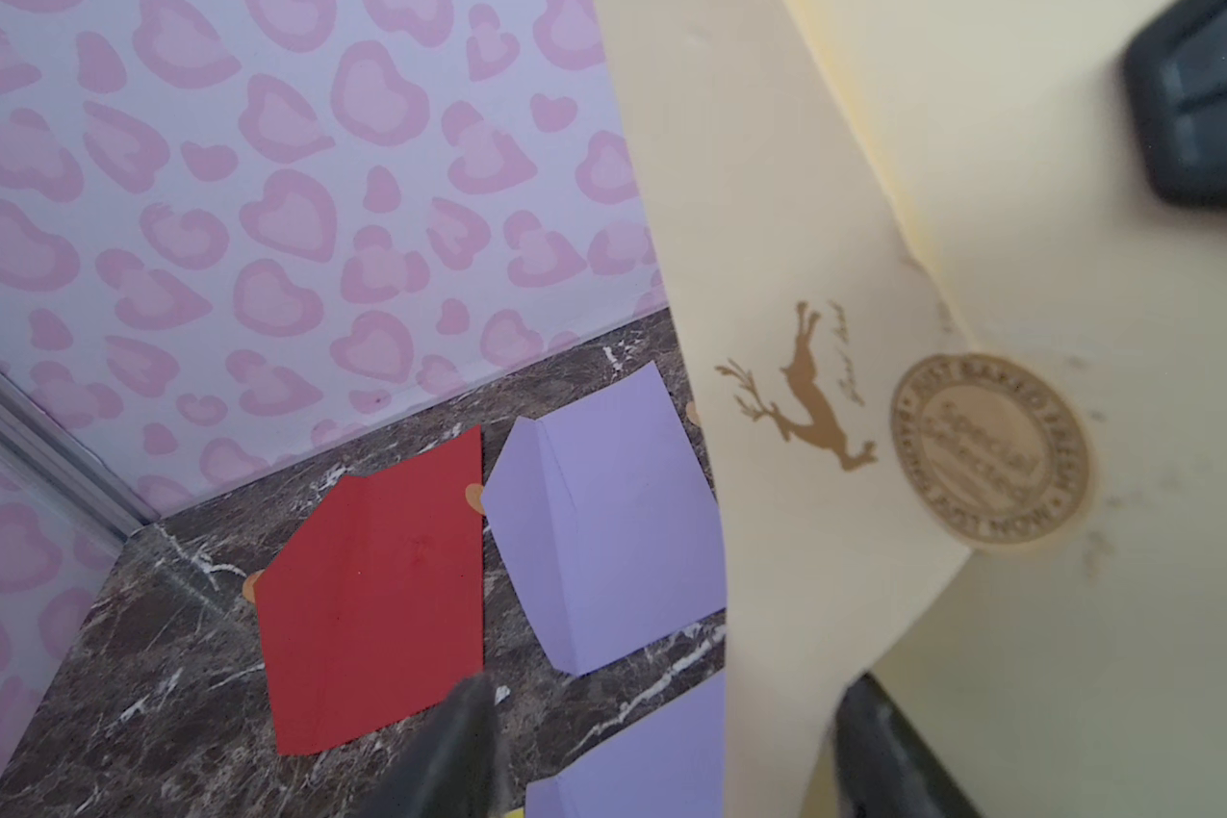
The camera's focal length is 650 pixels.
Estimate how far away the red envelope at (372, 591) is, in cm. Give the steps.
Physical size ~ 16.0 cm
Endpoints: (256, 593), (481, 591)
Size in the image = sqrt((481 - 256)**2 + (593 - 591)**2) = 225 px
Distance = focal length * physical size / size in the image = 650 * 16.0 / 225 = 46.2 cm
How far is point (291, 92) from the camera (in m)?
0.49
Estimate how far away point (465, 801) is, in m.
0.08
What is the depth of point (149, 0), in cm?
44.1
